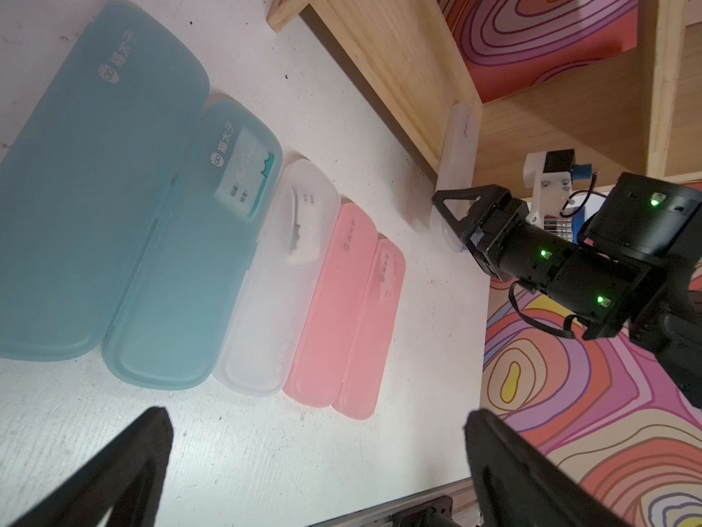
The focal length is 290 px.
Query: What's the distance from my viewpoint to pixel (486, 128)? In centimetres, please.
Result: 53.7 cm.
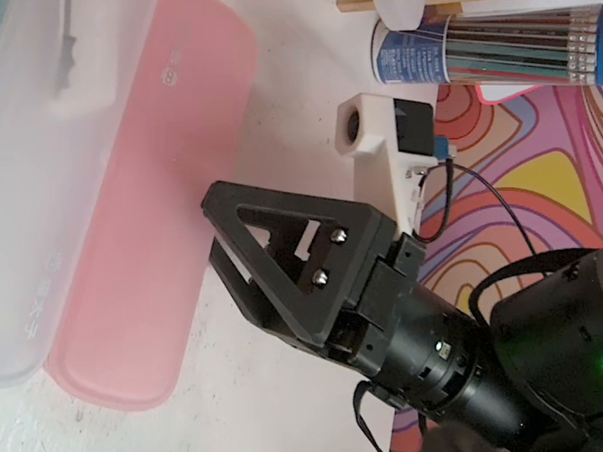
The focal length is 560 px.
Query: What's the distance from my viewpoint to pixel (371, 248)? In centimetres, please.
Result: 28.8 cm.
